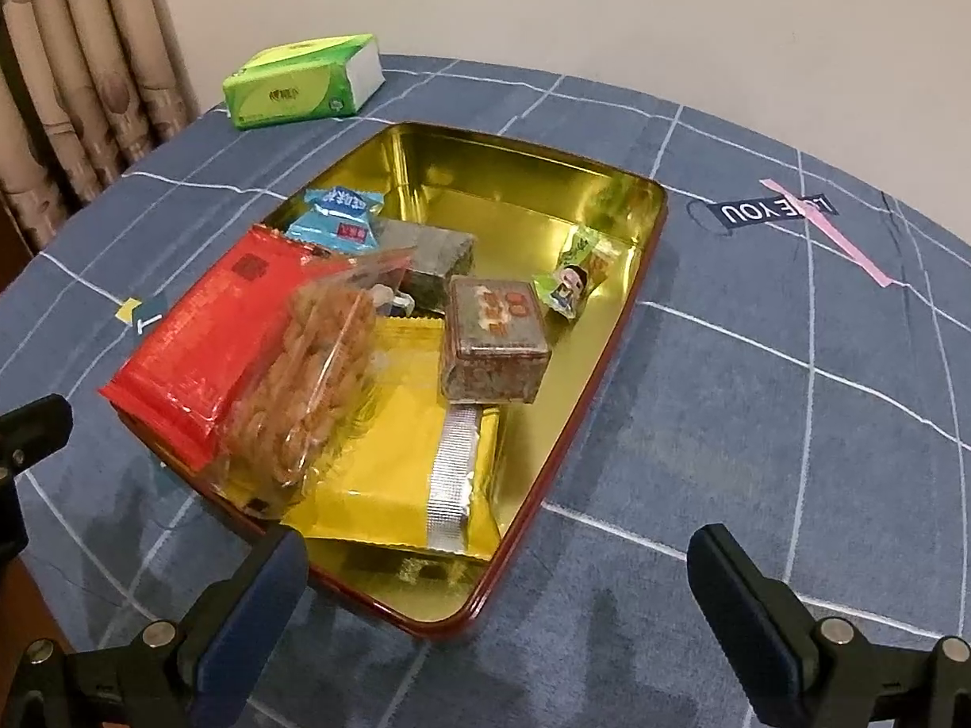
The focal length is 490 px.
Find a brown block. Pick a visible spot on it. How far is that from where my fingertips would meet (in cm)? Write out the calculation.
Where the fingertips would meet: at (502, 525), depth ~ 12.9 cm
Brown block: at (497, 338), depth ~ 15.2 cm
Forward = object depth - fingertip depth = 15.2 - 12.9 = 2.3 cm
Right of the fingertips ~ -0.2 cm
Down from the fingertips ~ -5.3 cm
Total distance = sqrt(forward**2 + right**2 + down**2) = sqrt(2.3**2 + (-0.2)**2 + (-5.3)**2) = 5.8 cm
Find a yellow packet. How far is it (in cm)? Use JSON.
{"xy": [389, 480], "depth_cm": 14.6}
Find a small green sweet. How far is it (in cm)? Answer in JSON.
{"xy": [576, 274], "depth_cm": 23.3}
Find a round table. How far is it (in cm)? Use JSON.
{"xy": [857, 409], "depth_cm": 21.1}
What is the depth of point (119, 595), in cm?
15.3
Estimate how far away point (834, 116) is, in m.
0.329
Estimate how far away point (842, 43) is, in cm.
27.2
